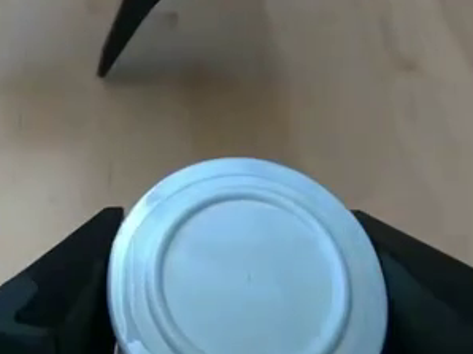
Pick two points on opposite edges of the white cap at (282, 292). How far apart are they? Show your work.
Physical size ≈ 4.2 cm
Opposite edges: (110, 292), (384, 292)
Apparent size = 384 - 110 = 274 px
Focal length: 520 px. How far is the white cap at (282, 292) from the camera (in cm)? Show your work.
Distance = focal length × physical size / apparent size = 520 × 4.2 / 274 = 8.0 cm
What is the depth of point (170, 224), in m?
0.082
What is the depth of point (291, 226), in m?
0.083
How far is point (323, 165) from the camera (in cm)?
22.1
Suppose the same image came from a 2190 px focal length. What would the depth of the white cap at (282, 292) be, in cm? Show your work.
Distance = focal length × physical size / apparent size = 2190 × 4.2 / 274 = 33.6 cm
